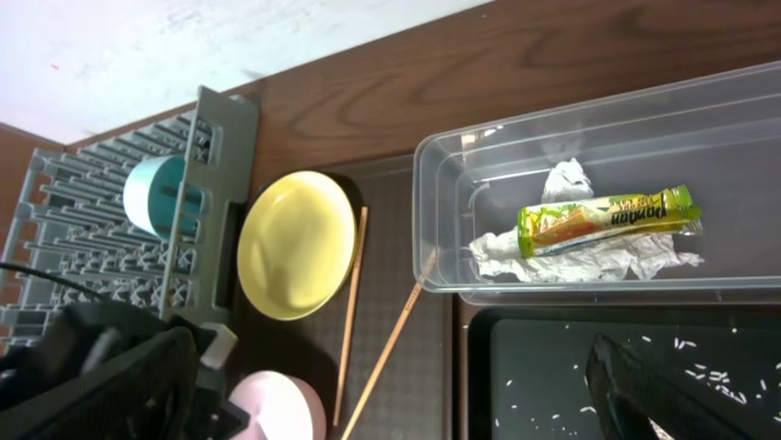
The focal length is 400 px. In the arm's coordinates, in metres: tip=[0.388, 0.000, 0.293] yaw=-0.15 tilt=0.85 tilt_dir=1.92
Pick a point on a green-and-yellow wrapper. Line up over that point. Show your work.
Green-and-yellow wrapper: at (568, 224)
Spot straight below the gripper: (551, 346)
Gap right in the picture ≈ 0.028 m
Gap up in the picture ≈ 0.098 m
Picture right, in the arm's axes = (cos(yaw), sin(yaw)) = (cos(-0.15), sin(-0.15)) = (0.989, -0.149)
Picture up, in the arm's axes = (-sin(yaw), cos(yaw)) = (0.149, 0.989)
Move = gap right × picture right + gap up × picture up = 0.028 × (0.989, -0.149) + 0.098 × (0.149, 0.989) = (0.042, 0.093) m
Target = tip + move = (0.388, 0.000) + (0.042, 0.093) = (0.430, 0.093) m
Distance to move = √(0.042² + 0.093²) = 0.102 m
Lined up before moving (within 0.02 m)? 0.102 ≥ 0.02, so no
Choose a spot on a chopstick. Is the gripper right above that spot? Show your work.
Chopstick: at (364, 209)
Spot straight below the gripper: (551, 346)
Gap right in the picture ≈ -0.192 m
Gap up in the picture ≈ 0.151 m
Picture right, in the arm's axes = (cos(yaw), sin(yaw)) = (cos(-0.15), sin(-0.15)) = (0.989, -0.149)
Picture up, in the arm's axes = (-sin(yaw), cos(yaw)) = (0.149, 0.989)
Move = gap right × picture right + gap up × picture up = -0.192 × (0.989, -0.149) + 0.151 × (0.149, 0.989) = (-0.167, 0.178) m
Target = tip + move = (0.388, 0.000) + (-0.167, 0.178) = (0.221, 0.178) m
Distance to move = √((-0.167)² + 0.178²) = 0.244 m
Lined up (within 0.02 m)? 0.244 ≥ 0.02, so no
